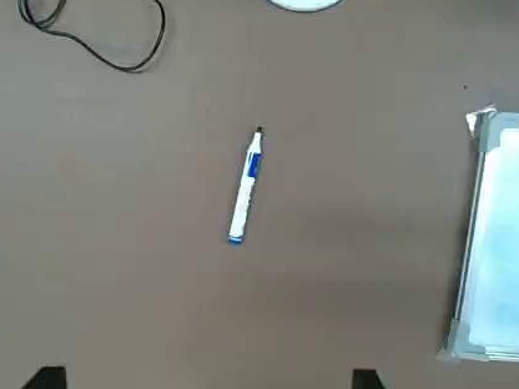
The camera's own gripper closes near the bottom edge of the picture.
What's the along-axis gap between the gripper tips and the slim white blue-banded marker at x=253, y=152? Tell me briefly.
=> 40.5 centimetres more.
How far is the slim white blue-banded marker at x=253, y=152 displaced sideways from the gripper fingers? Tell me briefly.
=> 1.9 centimetres to the right, approximately.
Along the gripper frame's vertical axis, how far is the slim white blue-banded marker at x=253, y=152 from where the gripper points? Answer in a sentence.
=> You'd move 7.5 centimetres up.
